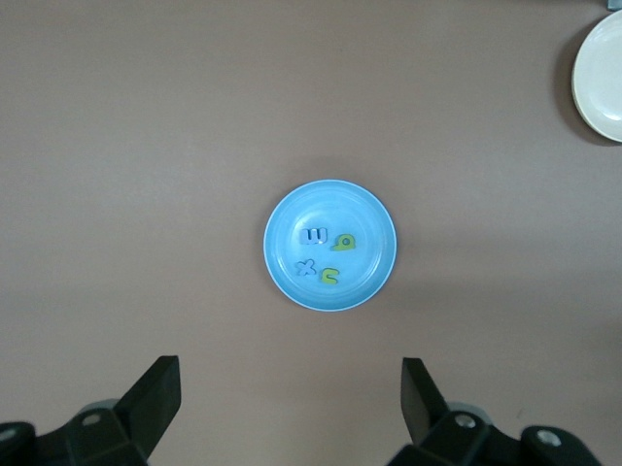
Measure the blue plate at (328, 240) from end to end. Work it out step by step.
Physical span ≈ 20.0 cm
Edge pixels: (283, 291), (377, 198)
Span in the image = √((377 - 283)² + (291 - 198)²) = 132 px
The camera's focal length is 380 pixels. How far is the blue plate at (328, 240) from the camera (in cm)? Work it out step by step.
Distance = focal length × physical span / span in the image = 380 × 20.0 / 132 = 57.6 cm
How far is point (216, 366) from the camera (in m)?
0.603
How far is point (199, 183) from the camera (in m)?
0.580
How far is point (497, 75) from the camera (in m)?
0.581
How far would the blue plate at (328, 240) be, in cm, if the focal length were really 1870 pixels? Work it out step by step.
Distance = focal length × physical span / span in the image = 1870 × 20.0 / 132 = 283.3 cm
